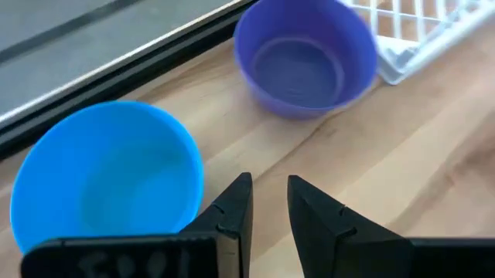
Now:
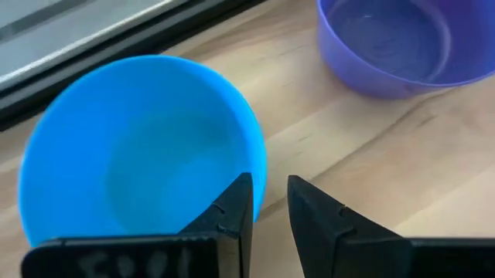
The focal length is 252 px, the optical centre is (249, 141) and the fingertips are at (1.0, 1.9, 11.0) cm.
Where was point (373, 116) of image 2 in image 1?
[291, 133]
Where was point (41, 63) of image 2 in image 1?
[24, 109]
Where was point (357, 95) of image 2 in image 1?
[279, 118]
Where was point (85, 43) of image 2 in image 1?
[57, 94]
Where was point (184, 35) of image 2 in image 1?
[137, 83]
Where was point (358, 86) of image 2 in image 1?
[277, 112]
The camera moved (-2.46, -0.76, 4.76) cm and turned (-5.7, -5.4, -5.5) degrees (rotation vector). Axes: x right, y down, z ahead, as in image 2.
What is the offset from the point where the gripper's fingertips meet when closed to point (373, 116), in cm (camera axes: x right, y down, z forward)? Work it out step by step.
In image 1: (291, 133)
Lens distortion: small
Without the rotation = (291, 133) rotated by (5.7, 5.4, 5.5) degrees = (318, 113)
Shift in x = 318 - 373 = -55 px
Pixels from centre = 318 - 249 = 69 px
Depth = (focal length × move right - pixels from centre × move ahead) / shift = (252 × (-2.46) - 69 × 4.76) / (-55) = (-619.92 - 328.44) / (-55) = -948.36 / (-55) = 17.2 cm
Right of the camera = (x - centre x) × depth / focal length = (373 - 249) × 17.2 / 252 = 8.5 cm
Down from the camera = (y - centre y) × depth / focal length = (116 - 141) × 17.2 / 252 = -1.7 cm
Offset = (right, down, depth) - fingertips = (8.5, -1.7, 17.2) - (1.0, 1.9, 11.0) = (7.5, -3.6, 6.2) cm
If I closed now, would that point be between the fingertips? no
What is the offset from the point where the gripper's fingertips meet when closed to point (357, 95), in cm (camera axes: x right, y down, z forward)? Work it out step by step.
In image 1: (279, 118)
Lens distortion: small
Without the rotation = (279, 118) rotated by (5.7, 5.4, 5.5) degrees = (307, 96)
Shift in x = 307 - 357 = -50 px
Pixels from centre = 307 - 249 = 58 px
Depth = (focal length × move right - pixels from centre × move ahead) / shift = (252 × (-2.46) - 58 × 4.76) / (-50) = (-619.92 - 276.08) / (-50) = -896 / (-50) = 17.9 cm
Right of the camera = (x - centre x) × depth / focal length = (357 - 249) × 17.9 / 252 = 7.7 cm
Down from the camera = (y - centre y) × depth / focal length = (95 - 141) × 17.9 / 252 = -3.3 cm
Offset = (right, down, depth) - fingertips = (7.7, -3.3, 17.9) - (1.0, 1.9, 11.0) = (6.7, -5.2, 6.9) cm
If I closed now, would that point be between the fingertips? no
